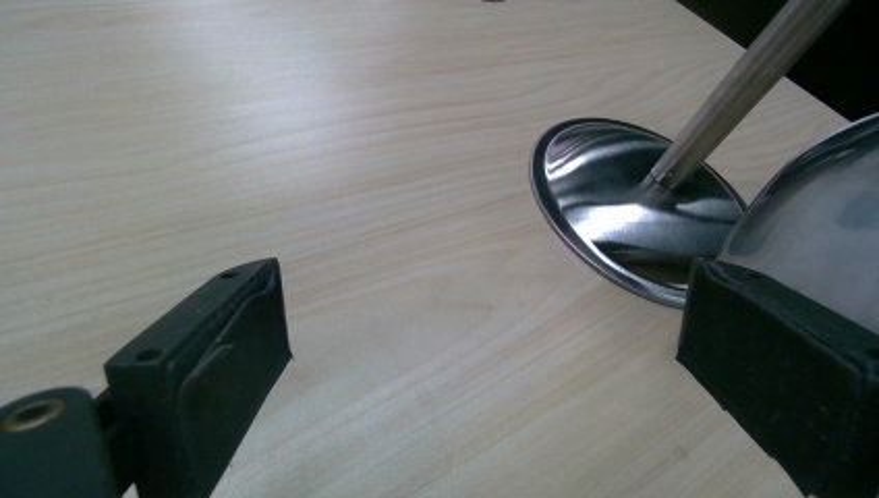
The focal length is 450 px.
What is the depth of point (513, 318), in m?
0.198
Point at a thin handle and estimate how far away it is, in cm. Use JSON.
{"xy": [734, 104], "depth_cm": 21.1}
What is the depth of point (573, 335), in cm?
20.0
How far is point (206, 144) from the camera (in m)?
0.221
